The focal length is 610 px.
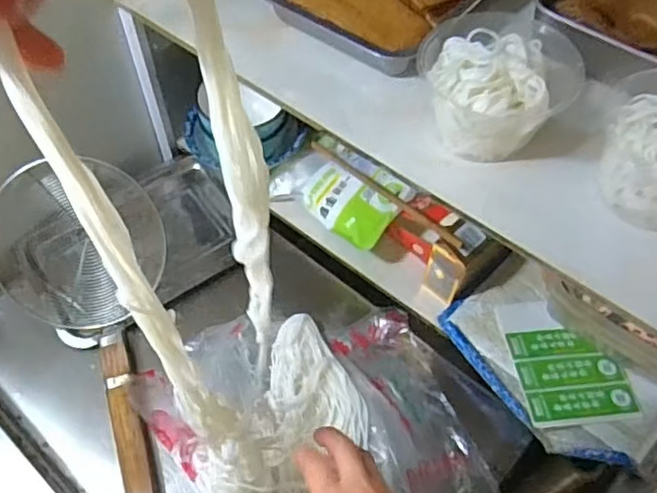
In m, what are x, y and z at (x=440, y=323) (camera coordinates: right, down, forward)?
(0.134, 0.095, 0.746)

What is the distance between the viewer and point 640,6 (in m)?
0.655

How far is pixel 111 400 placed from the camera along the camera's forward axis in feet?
2.222

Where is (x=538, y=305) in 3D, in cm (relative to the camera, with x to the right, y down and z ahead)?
(25.1, 7.3, 75.3)

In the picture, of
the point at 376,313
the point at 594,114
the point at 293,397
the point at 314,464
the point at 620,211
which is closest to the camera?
the point at 314,464

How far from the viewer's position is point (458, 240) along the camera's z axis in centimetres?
69.5

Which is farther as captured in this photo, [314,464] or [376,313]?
[376,313]

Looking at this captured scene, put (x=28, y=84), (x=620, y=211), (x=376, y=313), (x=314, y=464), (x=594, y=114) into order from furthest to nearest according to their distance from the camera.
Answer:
(x=376, y=313), (x=594, y=114), (x=620, y=211), (x=314, y=464), (x=28, y=84)

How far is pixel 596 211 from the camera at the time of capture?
57.6 centimetres

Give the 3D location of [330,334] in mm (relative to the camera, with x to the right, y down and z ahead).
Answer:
(1, 112, 772)

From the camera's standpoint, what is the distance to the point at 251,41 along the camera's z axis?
67.6cm

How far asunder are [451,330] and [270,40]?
0.388m

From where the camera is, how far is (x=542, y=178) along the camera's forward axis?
0.594 metres

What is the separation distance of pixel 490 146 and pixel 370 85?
0.151 metres

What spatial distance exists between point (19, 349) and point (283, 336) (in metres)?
0.329

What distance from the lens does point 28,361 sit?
734 mm

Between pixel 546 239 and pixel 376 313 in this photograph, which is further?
pixel 376 313

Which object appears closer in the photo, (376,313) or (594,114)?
(594,114)

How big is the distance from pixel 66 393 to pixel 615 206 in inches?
25.19

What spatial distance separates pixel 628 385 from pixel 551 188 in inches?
10.46

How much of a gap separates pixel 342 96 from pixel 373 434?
1.223 feet

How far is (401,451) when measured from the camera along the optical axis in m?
0.674

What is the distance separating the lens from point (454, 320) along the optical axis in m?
0.744
